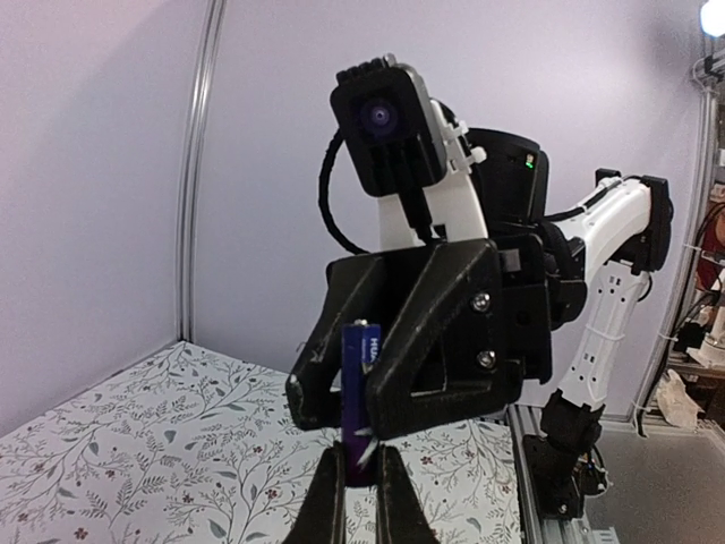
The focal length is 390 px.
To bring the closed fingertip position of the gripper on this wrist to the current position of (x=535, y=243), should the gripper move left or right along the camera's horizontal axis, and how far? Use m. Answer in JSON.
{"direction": "right", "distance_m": 0.071}

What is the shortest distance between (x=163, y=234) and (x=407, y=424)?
77.1 centimetres

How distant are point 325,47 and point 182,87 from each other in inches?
12.16

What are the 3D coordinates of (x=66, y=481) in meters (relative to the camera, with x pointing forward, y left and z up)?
(0.338, 0.369, -0.269)

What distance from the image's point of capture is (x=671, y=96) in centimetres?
52.0

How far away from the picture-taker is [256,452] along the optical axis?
1.627 feet

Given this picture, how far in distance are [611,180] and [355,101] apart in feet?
1.211

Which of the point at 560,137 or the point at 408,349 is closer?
the point at 408,349

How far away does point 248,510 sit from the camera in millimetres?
387

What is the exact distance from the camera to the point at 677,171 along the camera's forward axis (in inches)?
21.47

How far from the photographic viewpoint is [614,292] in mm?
421

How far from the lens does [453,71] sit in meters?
0.622

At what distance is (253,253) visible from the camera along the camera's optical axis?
782 millimetres

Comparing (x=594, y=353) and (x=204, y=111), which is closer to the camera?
(x=594, y=353)

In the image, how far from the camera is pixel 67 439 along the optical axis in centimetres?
40.8

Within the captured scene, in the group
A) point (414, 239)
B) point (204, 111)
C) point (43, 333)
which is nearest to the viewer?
point (414, 239)

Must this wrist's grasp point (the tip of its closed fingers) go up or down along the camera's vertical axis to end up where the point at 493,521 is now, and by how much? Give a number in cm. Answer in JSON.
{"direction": "down", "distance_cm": 27.7}

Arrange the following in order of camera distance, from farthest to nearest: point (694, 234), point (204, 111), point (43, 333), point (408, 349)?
point (204, 111) → point (694, 234) → point (43, 333) → point (408, 349)

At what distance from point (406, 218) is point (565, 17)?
2.266ft

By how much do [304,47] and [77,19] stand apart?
0.430 metres

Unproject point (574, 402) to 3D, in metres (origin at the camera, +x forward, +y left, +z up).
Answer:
(0.439, -0.287, -0.181)

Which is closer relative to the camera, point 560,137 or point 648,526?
point 648,526

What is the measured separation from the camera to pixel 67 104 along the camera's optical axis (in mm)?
436

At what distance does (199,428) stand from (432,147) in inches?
21.60

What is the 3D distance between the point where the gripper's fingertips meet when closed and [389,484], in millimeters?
22

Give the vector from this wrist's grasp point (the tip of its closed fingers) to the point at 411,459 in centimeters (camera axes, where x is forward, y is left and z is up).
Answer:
(43.4, -7.9, -23.6)

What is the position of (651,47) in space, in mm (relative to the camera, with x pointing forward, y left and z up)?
(510, -562, 422)
